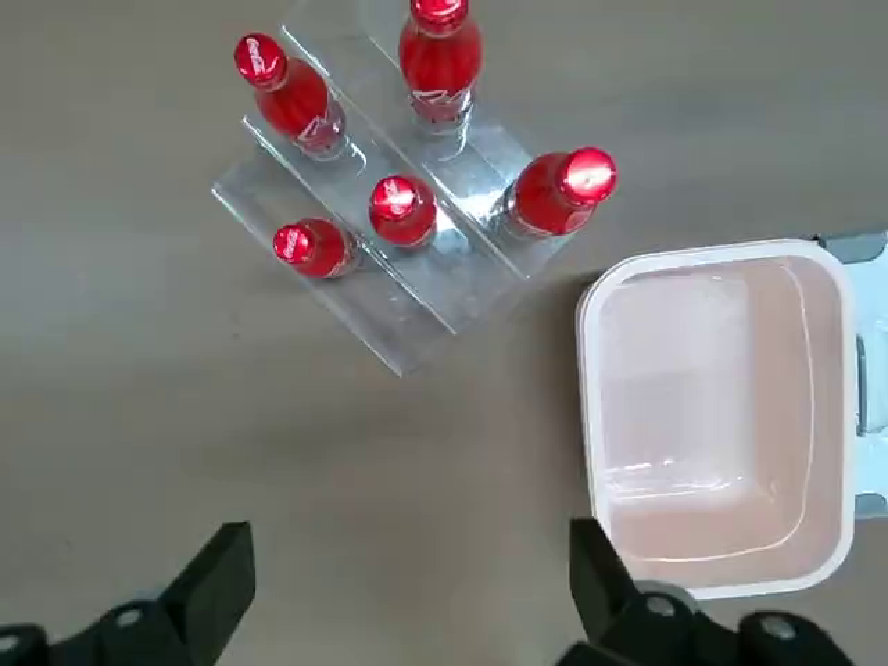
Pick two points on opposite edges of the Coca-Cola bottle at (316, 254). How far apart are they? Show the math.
Actual span ≈ 4.6 cm
Edge pixels: (316, 219), (316, 276)
Apparent span = 276 − 219 = 57 px
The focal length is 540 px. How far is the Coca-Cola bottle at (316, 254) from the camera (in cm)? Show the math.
Distance from the camera = focal length × actual span ÷ apparent span = 540 × 4.6 ÷ 57 = 43.6 cm
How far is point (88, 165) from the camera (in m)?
0.59
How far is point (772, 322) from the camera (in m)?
0.56
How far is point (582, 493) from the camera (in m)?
0.64
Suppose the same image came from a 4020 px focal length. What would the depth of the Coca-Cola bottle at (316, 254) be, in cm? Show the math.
Distance from the camera = focal length × actual span ÷ apparent span = 4020 × 4.6 ÷ 57 = 324.4 cm
